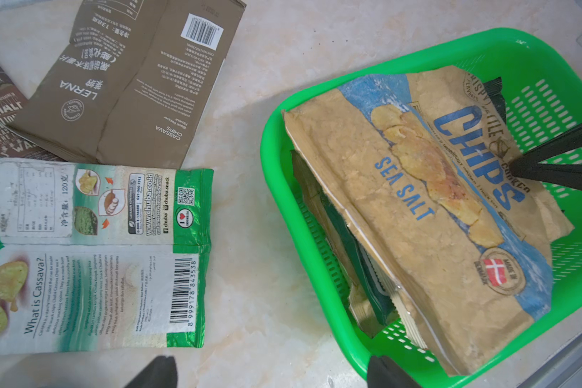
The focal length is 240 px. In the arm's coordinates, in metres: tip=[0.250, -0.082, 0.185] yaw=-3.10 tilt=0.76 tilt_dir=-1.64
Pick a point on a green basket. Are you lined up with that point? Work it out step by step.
Green basket: at (546, 100)
Spot straight below the gripper: (248, 321)
Error right in the picture: about 0.344 m
Error up in the picture: about 0.230 m
Picture right, in the arm's axes = (cos(yaw), sin(yaw)) = (cos(-3.10), sin(-3.10)) = (-0.999, -0.042)
Picture up, in the arm's axes = (-sin(yaw), cos(yaw)) = (0.042, -0.999)
Move = error right * picture right + error up * picture up = 0.344 * (-0.999, -0.042) + 0.230 * (0.042, -0.999) = (-0.334, -0.244) m
Target = tip + move = (0.250, -0.082) + (-0.334, -0.244) = (-0.084, -0.326) m
Distance to move = sqrt((-0.334)^2 + (-0.244)^2) = 0.414 m
Lined up (within 0.02 m)? 0.414 >= 0.02, so no
